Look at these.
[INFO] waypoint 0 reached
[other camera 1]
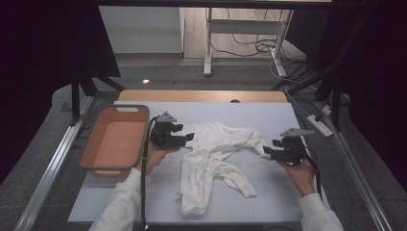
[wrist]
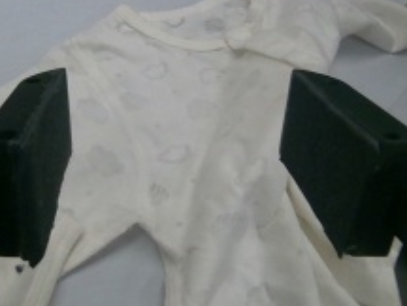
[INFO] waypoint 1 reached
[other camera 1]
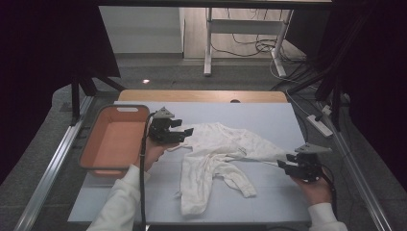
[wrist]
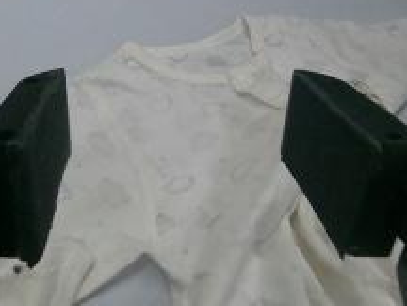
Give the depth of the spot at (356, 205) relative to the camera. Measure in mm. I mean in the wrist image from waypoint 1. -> The camera is 88 mm from the spot at (356, 205).
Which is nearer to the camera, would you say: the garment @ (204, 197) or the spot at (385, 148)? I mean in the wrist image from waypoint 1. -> Pretty sure it's the spot at (385, 148).
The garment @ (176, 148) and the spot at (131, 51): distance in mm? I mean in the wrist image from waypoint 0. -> Best guess: 79 mm.
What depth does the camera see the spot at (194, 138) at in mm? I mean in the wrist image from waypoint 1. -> Its depth is about 273 mm.
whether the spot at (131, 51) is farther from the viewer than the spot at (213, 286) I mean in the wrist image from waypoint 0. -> Yes.
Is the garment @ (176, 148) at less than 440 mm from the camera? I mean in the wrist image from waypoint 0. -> Yes.
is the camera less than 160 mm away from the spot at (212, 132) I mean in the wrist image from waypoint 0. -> No.
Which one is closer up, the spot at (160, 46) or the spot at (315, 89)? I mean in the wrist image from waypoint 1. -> The nearer one is the spot at (315, 89).
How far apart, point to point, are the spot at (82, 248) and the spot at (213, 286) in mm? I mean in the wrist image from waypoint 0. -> Close to 66 mm.
